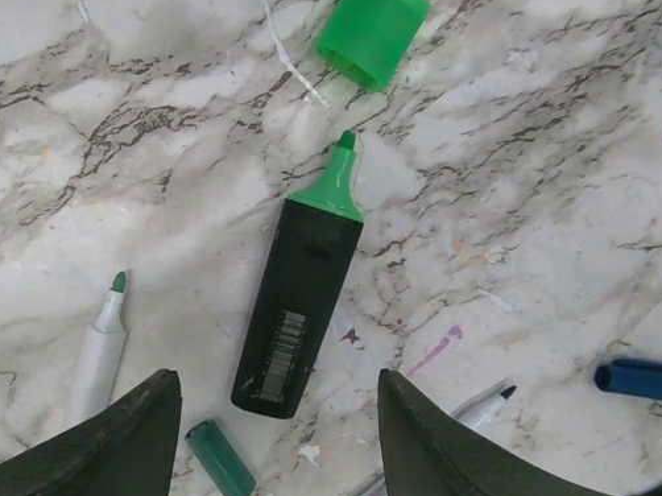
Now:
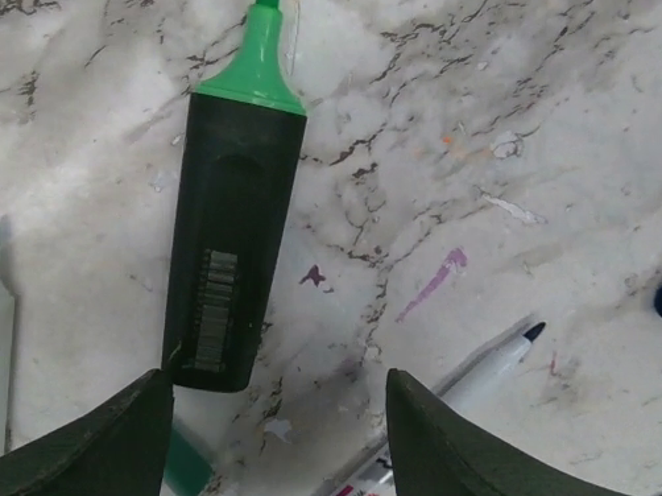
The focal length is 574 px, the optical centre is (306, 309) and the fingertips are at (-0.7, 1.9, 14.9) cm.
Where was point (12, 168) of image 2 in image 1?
[142, 235]
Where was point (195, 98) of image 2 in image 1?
[289, 203]
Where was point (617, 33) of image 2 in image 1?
[576, 186]
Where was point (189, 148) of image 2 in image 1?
[280, 237]
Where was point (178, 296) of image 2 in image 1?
[255, 342]
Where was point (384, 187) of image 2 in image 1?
[408, 276]
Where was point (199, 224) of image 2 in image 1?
[279, 291]
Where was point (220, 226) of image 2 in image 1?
[295, 294]
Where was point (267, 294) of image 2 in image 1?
[319, 346]
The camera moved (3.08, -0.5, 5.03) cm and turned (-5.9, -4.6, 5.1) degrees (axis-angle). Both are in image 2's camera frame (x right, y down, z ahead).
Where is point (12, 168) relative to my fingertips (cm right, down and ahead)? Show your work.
Match in image 1: (142, 235)
Lens distortion: small
With the camera's turn undone = (142, 235) rotated by (5.9, 4.6, -5.1) degrees = (180, 189)
Shift in x = 180 - 12 = 168 px
Pixels from centre = 180 - 306 = -126 px
Depth = (focal length × move right - pixels from centre × move ahead) / shift = (574 × 3.08 - (-126) × 5.03) / 168 = (1767.92 - (-633.78)) / 168 = 2401.7 / 168 = 14.3 cm
Right of the camera = (x - centre x) × depth / focal length = (12 - 306) × 14.3 / 574 = -7.3 cm
Down from the camera = (y - centre y) × depth / focal length = (168 - 309) × 14.3 / 574 = -3.5 cm
Offset = (right, down, depth) - fingertips = (-7.3, -3.5, 14.3) - (-0.7, 1.9, 14.9) = (-6.6, -5.4, -0.6) cm
Between the fingers? no
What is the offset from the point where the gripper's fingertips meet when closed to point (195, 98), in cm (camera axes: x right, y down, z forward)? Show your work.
Match in image 1: (289, 203)
Lens distortion: small
With the camera's turn undone = (289, 203) rotated by (5.9, 4.6, -5.1) degrees = (323, 140)
Shift in x = 323 - 195 = 128 px
Pixels from centre = 323 - 306 = 17 px
Depth = (focal length × move right - pixels from centre × move ahead) / shift = (574 × 3.08 - 17 × 5.03) / 128 = (1767.92 - 85.51) / 128 = 1682.41 / 128 = 13.1 cm
Right of the camera = (x - centre x) × depth / focal length = (195 - 306) × 13.1 / 574 = -2.5 cm
Down from the camera = (y - centre y) × depth / focal length = (98 - 309) × 13.1 / 574 = -4.8 cm
Offset = (right, down, depth) - fingertips = (-2.5, -4.8, 13.1) - (-0.7, 1.9, 14.9) = (-1.8, -6.7, -1.8) cm
Between the fingers? no
